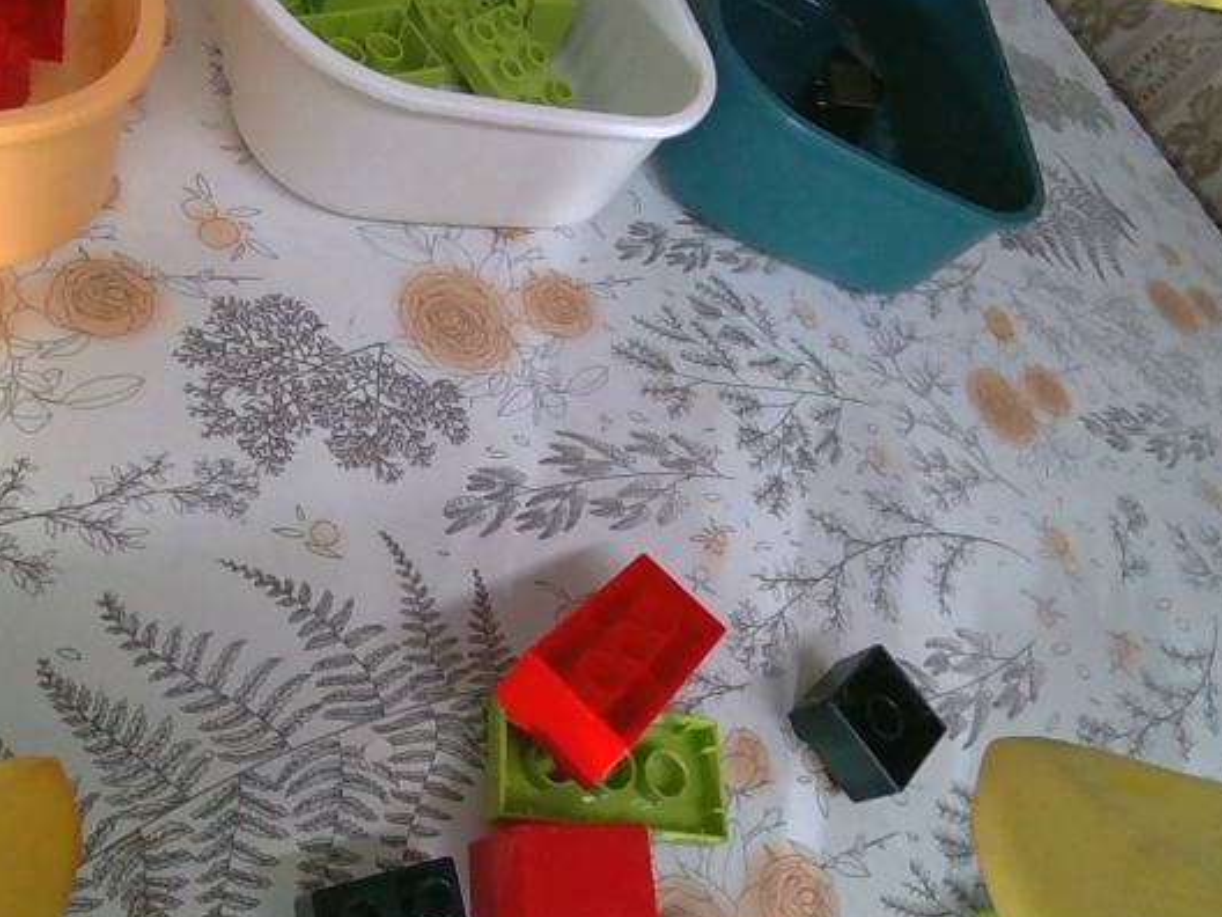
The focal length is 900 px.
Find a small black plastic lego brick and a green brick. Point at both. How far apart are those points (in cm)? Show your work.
Small black plastic lego brick: at (864, 716), depth: about 25.4 cm
Green brick: at (665, 788), depth: about 23.6 cm
Offset in the image plane: about 6.1 cm
Depth offset = 25.4 - 23.6 = 1.8 cm
Total distance = sqrt(offset in the image plane^2 + depth offset^2) = sqrt(6.1^2 + 1.8^2) = 6.4 cm
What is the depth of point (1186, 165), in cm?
66.8
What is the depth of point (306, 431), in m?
0.254
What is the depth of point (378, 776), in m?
0.217
